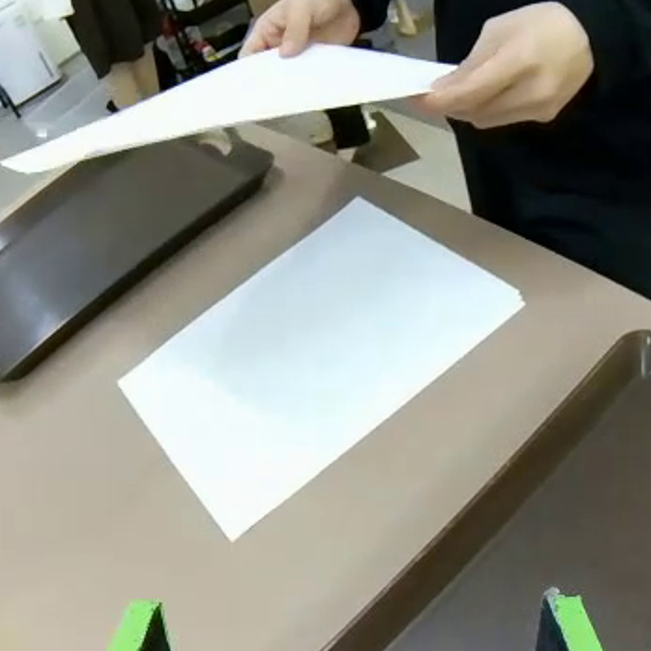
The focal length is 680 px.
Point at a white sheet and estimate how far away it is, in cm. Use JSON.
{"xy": [264, 390], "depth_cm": 54.5}
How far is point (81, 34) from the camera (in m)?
1.821
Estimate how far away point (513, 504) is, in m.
0.428
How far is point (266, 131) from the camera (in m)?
0.783
